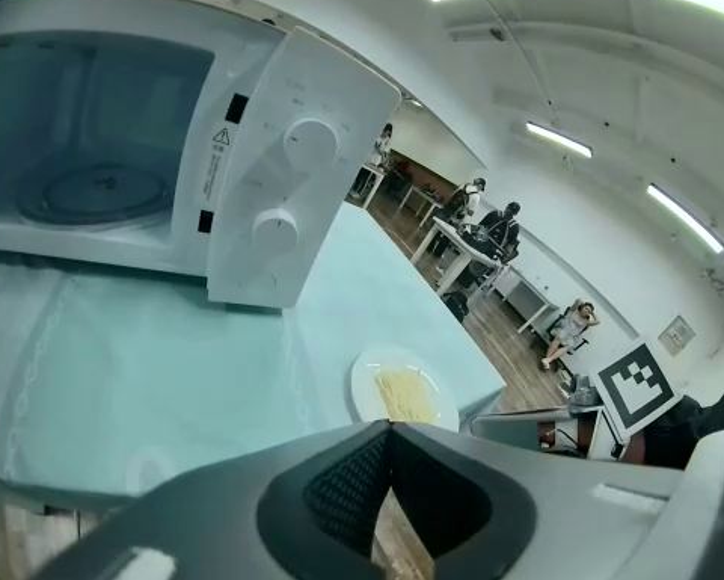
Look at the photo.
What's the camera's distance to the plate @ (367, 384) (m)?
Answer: The plate @ (367, 384) is at a depth of 0.24 m.
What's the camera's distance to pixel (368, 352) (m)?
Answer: Pixel (368, 352) is at a depth of 0.28 m.
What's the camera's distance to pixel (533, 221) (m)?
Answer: Pixel (533, 221) is at a depth of 3.66 m.
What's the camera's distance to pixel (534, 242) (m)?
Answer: Pixel (534, 242) is at a depth of 3.66 m.
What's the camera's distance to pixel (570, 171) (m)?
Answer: Pixel (570, 171) is at a depth of 3.04 m.
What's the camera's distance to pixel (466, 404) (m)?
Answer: Pixel (466, 404) is at a depth of 0.29 m.
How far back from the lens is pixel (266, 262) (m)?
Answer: The camera is separated from pixel (266, 262) by 0.21 m.
